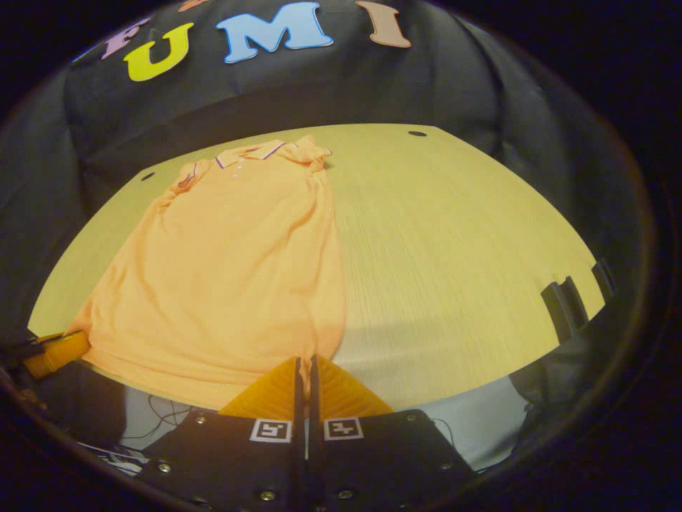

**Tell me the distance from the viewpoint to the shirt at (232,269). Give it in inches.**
That's 8.4 inches.

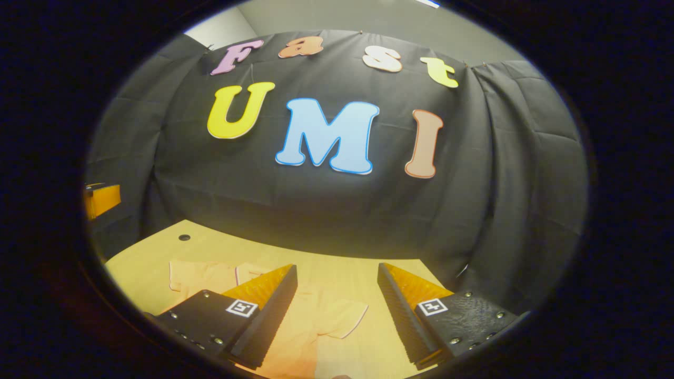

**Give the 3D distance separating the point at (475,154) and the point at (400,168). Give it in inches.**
Just about 16.0 inches.

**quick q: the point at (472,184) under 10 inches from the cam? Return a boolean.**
False

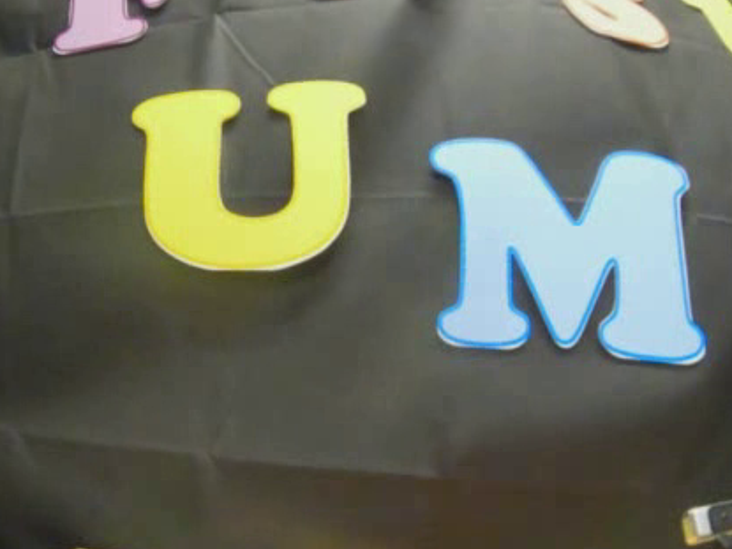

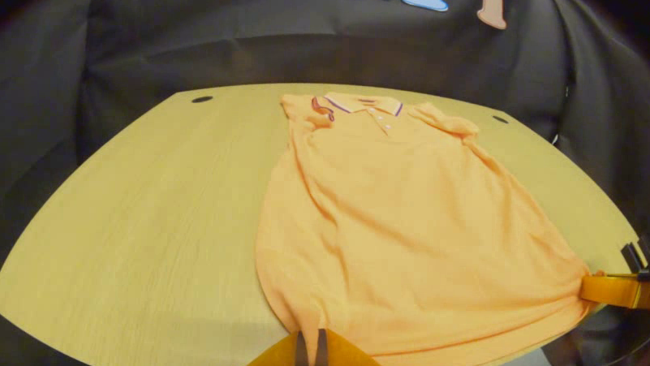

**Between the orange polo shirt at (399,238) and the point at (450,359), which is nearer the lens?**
The point at (450,359) is closer.

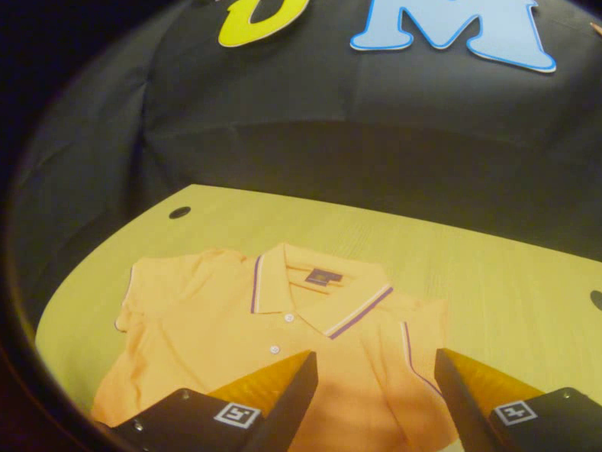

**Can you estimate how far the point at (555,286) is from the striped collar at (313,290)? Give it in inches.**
Estimated: 13.9 inches.

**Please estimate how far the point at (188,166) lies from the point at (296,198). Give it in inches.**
Around 14.8 inches, point to point.

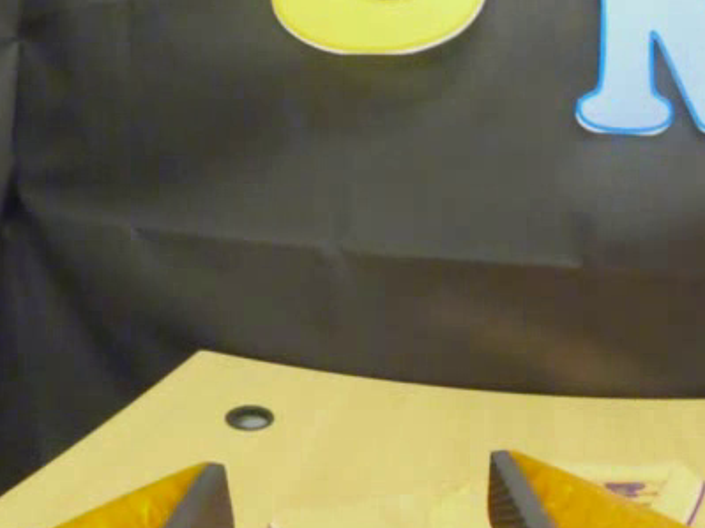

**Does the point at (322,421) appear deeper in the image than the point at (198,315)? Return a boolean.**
False

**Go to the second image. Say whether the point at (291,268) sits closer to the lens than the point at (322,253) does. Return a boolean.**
True

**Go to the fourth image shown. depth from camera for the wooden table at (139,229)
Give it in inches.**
Close to 8.3 inches.

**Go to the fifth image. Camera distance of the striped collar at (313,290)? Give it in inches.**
10.7 inches.

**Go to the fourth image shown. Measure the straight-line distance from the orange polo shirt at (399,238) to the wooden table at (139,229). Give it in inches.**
approx 10.1 inches

